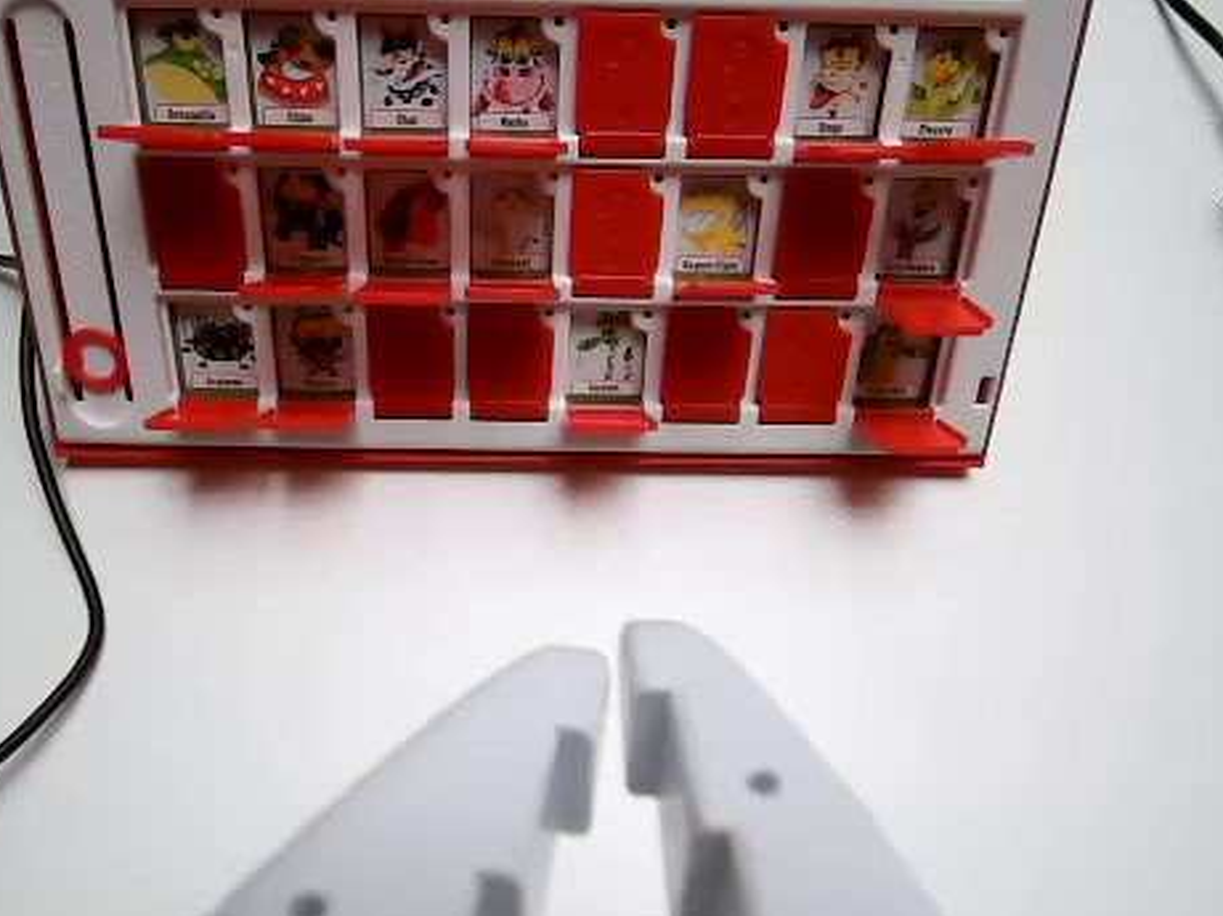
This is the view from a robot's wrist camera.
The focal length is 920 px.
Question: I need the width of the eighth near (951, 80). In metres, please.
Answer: 0.024 metres

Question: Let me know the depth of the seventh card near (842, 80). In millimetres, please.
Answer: 263 millimetres

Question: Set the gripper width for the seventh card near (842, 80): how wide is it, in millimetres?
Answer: 23 millimetres

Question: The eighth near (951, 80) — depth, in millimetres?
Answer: 264 millimetres

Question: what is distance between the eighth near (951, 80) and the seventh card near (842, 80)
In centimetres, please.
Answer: 3.1 centimetres

